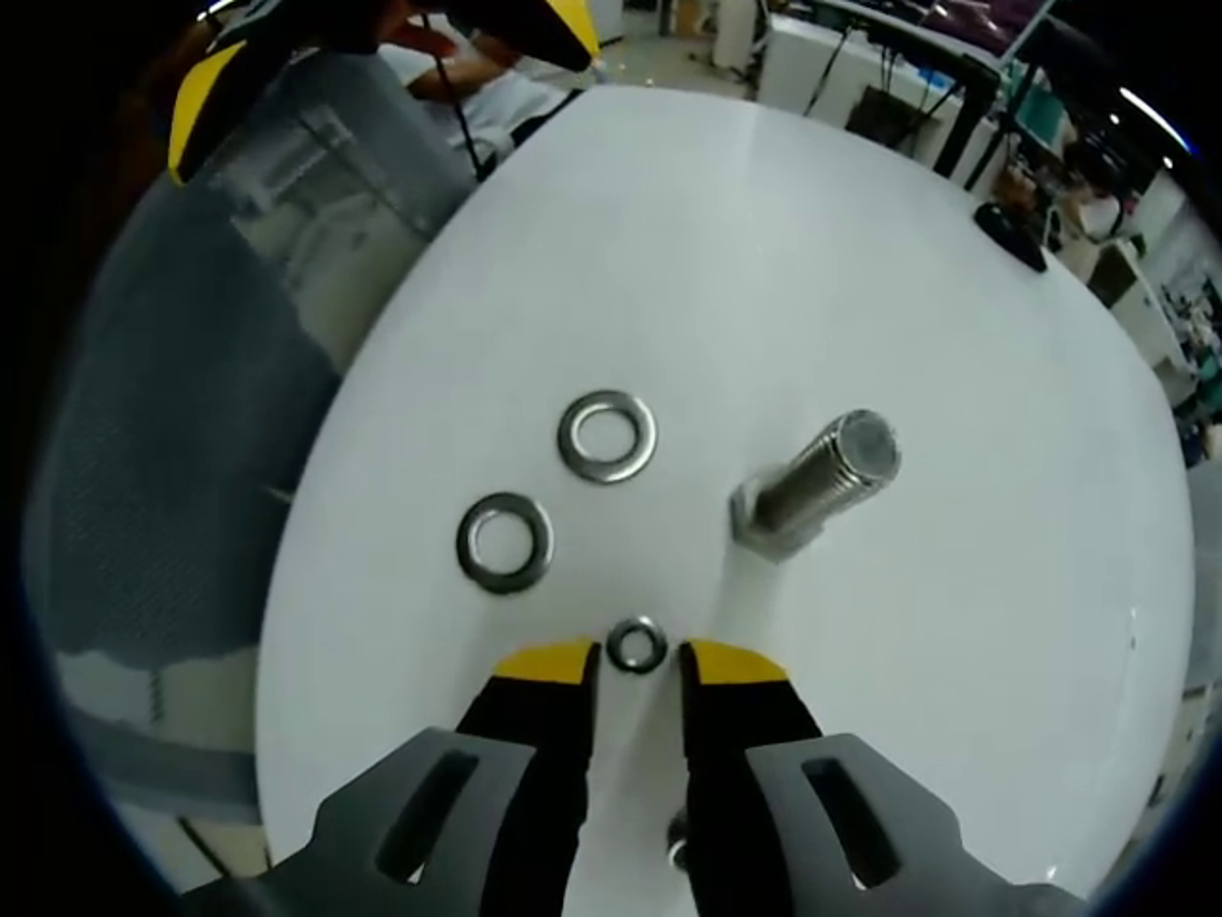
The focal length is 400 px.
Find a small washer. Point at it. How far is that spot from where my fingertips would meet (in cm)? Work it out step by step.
Where the fingertips would meet: pixel (639, 650), depth ≈ 12.5 cm
Small washer: pixel (503, 583), depth ≈ 12.6 cm
Ahead = object depth - fingertip depth = 12.6 - 12.5 = 0.1 cm
Right of the fingertips ≈ -4.5 cm
Down from the fingertips ≈ -2.2 cm
Distance = √(ahead² + right² + down²) = √(0.1² + (-4.5)² + (-2.2)²) = 5.0 cm
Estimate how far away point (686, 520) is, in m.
0.135
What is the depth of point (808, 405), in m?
0.150
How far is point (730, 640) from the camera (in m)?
0.121
